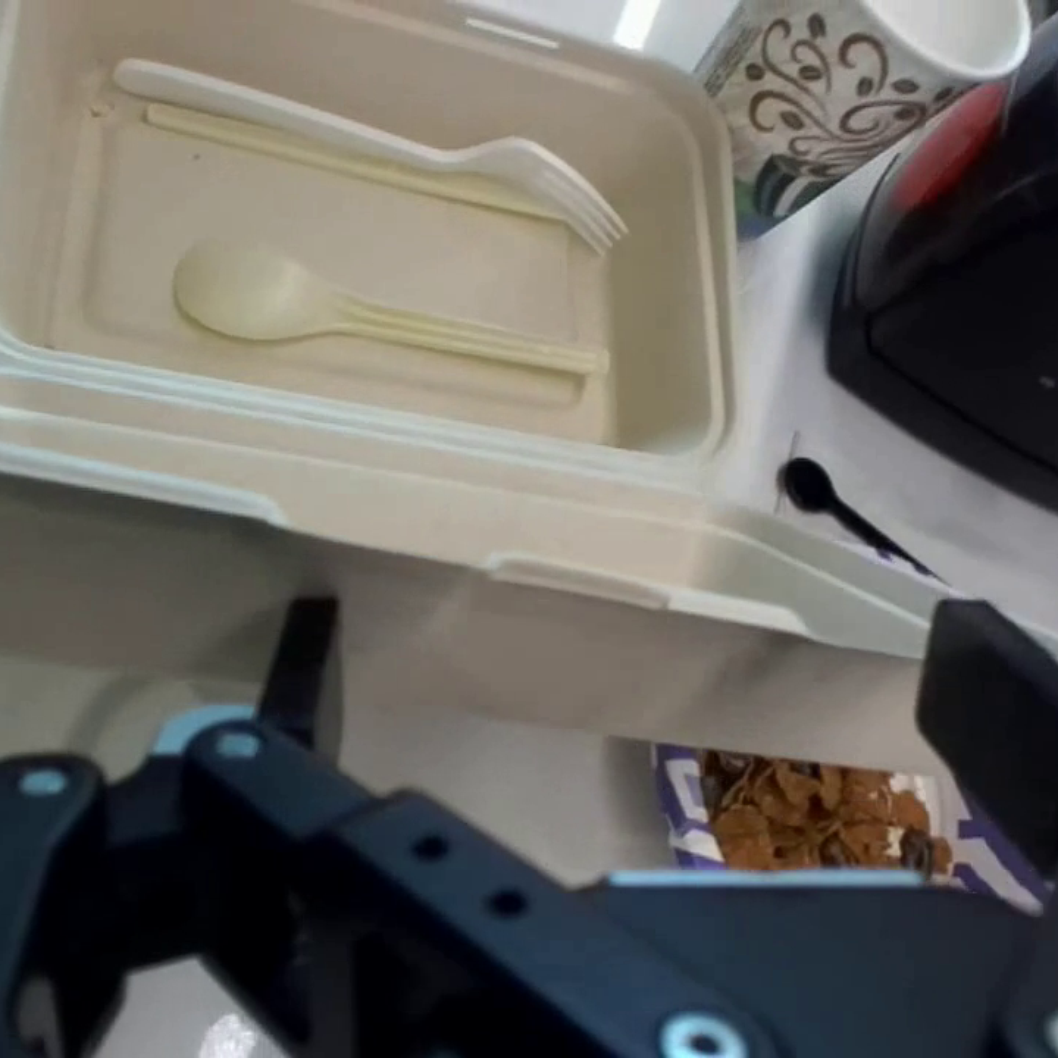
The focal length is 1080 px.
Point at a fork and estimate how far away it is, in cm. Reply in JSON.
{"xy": [509, 159], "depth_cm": 37.4}
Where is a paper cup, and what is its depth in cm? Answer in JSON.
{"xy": [828, 75], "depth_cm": 32.9}
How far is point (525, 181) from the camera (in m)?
0.380
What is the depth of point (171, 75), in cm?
34.5
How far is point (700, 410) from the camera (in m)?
0.333
